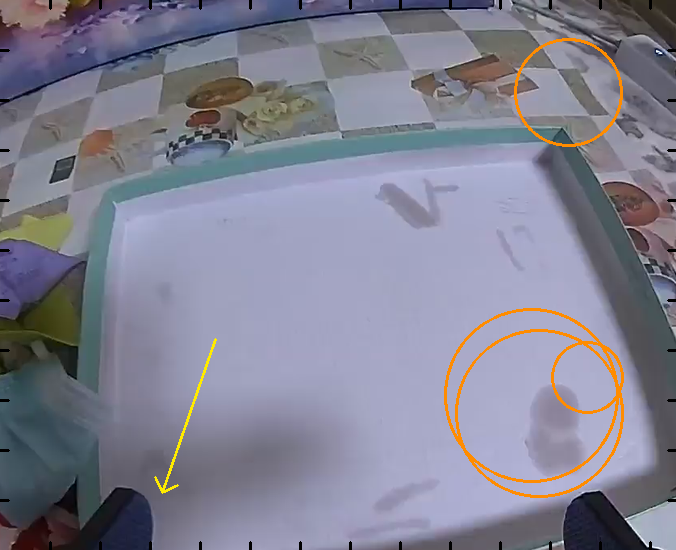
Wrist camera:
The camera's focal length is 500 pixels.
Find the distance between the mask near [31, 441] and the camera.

Close to 177 mm.

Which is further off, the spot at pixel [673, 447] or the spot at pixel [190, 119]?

It's the spot at pixel [190, 119].

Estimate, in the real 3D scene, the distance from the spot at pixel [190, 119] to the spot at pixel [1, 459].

Straight line: 270 mm.

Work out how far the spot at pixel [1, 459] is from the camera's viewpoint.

Close to 176 mm.

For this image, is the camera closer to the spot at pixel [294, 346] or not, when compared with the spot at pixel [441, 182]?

yes

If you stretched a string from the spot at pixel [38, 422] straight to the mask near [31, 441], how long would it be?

Roughly 9 mm.

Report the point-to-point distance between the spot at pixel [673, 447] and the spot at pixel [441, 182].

Looks like 205 mm.

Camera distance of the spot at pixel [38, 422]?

Roughly 181 mm.

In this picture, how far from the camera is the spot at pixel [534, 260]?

Around 269 mm.

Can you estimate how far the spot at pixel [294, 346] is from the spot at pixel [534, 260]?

Estimated: 143 mm.

